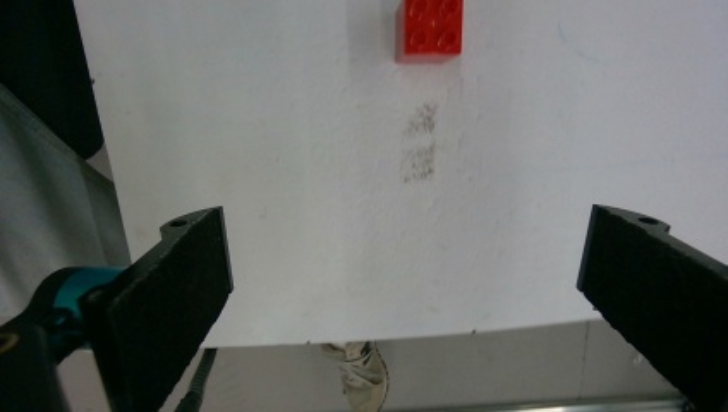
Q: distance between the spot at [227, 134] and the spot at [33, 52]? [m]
0.140
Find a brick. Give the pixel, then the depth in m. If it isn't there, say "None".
[430, 28], 0.202 metres
